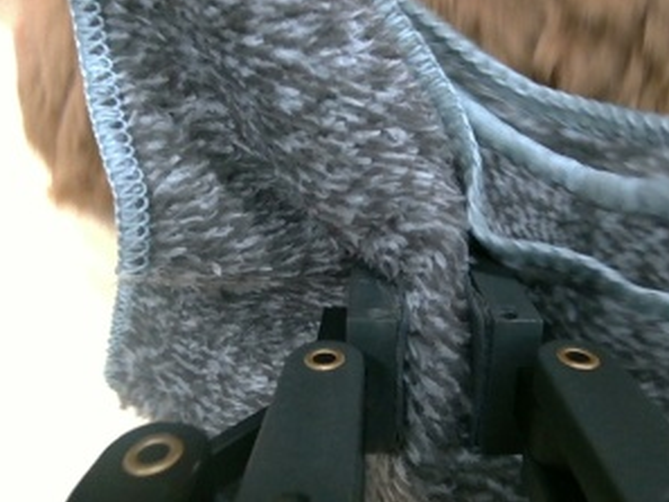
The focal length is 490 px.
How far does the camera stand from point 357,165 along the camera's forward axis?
0.086 meters

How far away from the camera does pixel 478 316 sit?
76mm

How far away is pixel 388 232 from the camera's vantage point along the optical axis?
86 millimetres

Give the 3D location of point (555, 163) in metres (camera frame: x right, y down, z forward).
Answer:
(0.041, -0.016, 0.087)

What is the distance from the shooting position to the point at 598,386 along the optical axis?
0.196 feet

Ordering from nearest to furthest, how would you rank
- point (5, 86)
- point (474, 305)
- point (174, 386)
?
point (474, 305) → point (174, 386) → point (5, 86)

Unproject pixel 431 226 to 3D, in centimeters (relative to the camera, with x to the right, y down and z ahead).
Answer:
(1.7, -0.4, 8.3)

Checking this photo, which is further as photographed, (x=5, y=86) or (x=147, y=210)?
(x=5, y=86)

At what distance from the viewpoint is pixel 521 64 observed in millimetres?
95

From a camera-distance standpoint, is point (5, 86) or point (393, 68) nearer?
point (393, 68)

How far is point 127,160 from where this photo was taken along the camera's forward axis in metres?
0.094

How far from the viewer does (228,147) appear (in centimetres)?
9.5

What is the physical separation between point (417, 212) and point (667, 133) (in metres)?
0.050

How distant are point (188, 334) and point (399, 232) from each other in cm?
4.8

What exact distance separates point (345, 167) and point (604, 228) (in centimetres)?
4.8

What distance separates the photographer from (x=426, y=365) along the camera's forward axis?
0.260 feet

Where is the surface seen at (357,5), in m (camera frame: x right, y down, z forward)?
(0.004, -0.043, 0.086)

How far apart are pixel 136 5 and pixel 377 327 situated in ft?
0.237

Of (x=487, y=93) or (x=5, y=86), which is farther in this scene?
(x=5, y=86)

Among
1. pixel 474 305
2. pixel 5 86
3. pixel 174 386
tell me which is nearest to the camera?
pixel 474 305

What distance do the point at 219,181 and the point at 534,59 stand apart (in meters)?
0.067

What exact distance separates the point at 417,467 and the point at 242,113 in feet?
0.230

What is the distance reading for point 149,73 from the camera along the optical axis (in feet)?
0.311
